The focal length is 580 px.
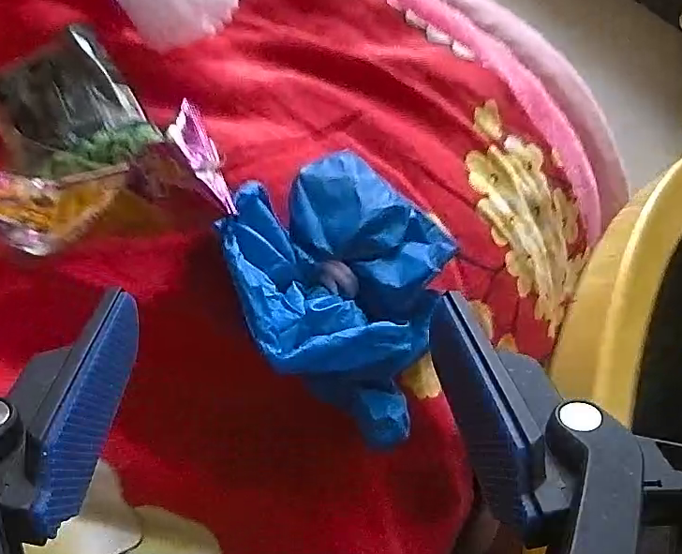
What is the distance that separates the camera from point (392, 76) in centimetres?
21.1

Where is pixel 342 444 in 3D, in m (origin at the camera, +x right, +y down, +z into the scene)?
(0.001, 0.047, 0.157)

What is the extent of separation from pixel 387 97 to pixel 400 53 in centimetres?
2.4

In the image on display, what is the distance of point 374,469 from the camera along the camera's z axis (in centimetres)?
15.9

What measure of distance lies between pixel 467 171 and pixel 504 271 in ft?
0.129

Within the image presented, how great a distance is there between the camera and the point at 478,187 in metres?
0.201

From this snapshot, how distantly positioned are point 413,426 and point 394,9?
0.176m

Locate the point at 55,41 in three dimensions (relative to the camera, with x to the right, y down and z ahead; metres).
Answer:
(-0.101, -0.080, 0.173)

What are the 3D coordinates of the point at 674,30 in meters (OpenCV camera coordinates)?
(0.839, -0.549, 1.145)

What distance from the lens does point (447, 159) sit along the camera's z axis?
20.3 cm

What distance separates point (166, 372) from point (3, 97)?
0.116 meters

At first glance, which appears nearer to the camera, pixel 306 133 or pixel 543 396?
pixel 543 396

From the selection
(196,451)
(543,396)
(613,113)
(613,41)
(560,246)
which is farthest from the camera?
(613,41)

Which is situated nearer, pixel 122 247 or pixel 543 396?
pixel 543 396

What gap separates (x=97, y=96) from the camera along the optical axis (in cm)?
16.9

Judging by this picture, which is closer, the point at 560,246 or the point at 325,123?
the point at 325,123

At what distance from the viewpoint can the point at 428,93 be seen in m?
0.212

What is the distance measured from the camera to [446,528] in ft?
0.564

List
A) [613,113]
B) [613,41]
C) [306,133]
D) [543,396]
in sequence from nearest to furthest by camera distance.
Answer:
1. [543,396]
2. [306,133]
3. [613,113]
4. [613,41]

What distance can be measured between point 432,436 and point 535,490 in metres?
0.096

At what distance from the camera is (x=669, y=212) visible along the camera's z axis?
0.153 m

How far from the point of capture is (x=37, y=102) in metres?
0.168

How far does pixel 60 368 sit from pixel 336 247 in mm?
82
